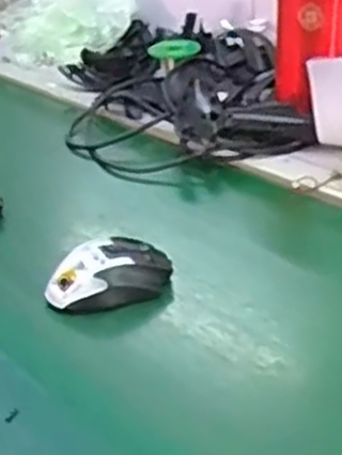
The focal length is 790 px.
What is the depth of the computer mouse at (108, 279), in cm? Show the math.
Endpoints: (43, 293), (173, 269)
Physical span ≈ 11.9 cm
Span in the image = √((173 − 43)² + (293 − 269)²) = 132 px
Depth = focal length × physical span / span in the image = 790 × 11.9 / 132 = 71.2 cm
